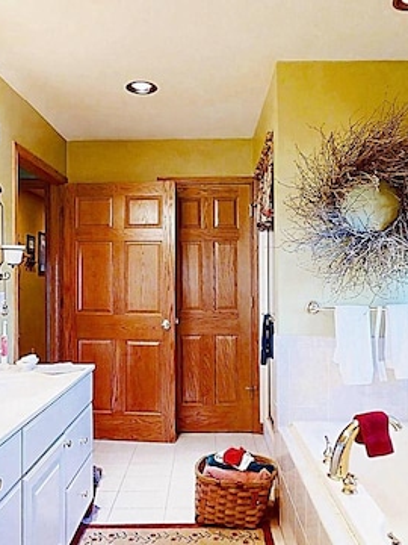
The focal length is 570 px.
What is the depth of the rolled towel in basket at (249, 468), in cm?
306.1
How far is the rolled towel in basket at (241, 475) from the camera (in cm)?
297.3
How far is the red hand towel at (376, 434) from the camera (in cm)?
211.9
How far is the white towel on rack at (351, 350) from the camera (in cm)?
277.5
